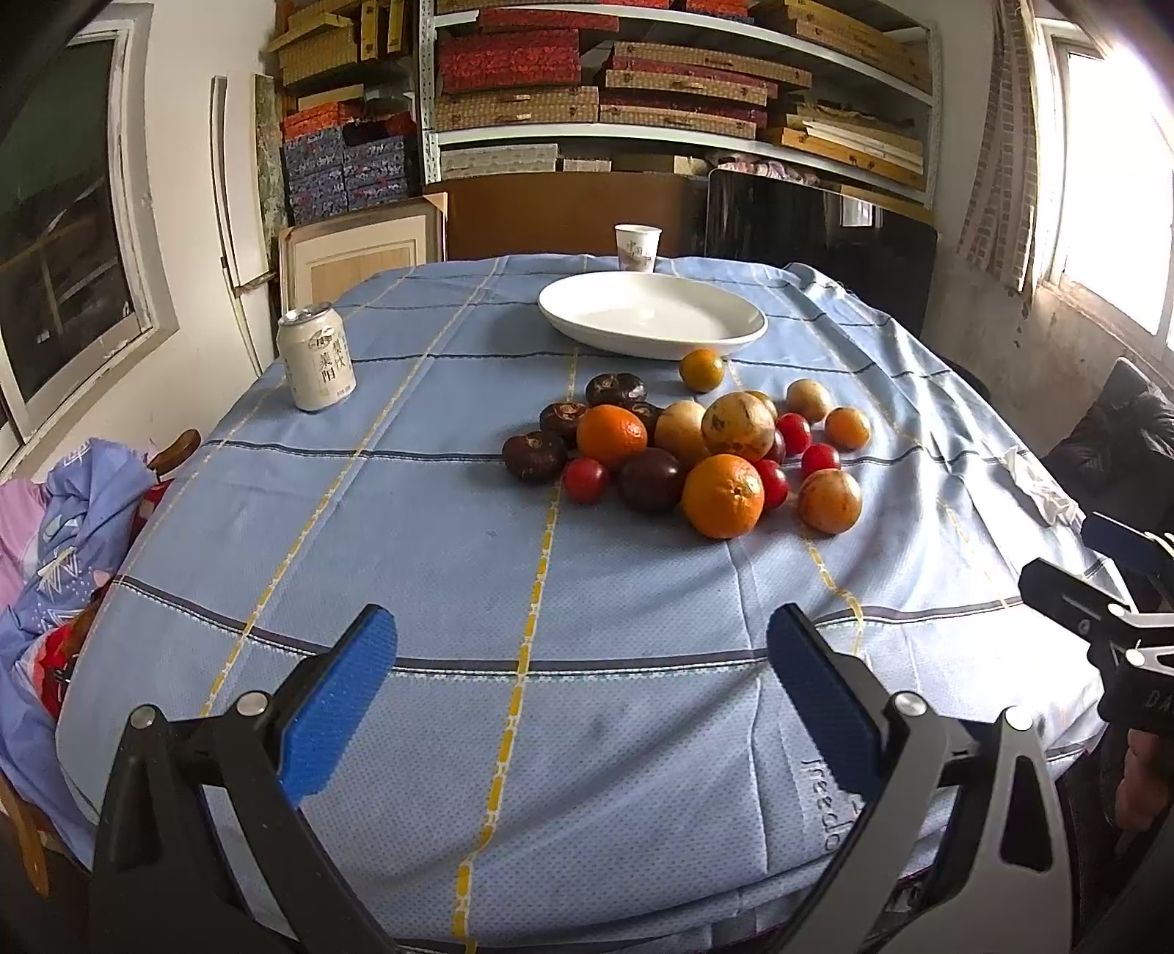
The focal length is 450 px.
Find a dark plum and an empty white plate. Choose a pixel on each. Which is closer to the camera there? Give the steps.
Dark plum: at (650, 478), depth ≈ 25.7 cm
Empty white plate: at (654, 312), depth ≈ 53.0 cm
Comparison: 25.7 < 53.0
Closer to the camera: dark plum
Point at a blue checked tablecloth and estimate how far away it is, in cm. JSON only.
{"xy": [456, 558], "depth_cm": 23.8}
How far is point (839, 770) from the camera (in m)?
0.063
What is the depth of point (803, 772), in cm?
12.9
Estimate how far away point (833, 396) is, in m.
0.396
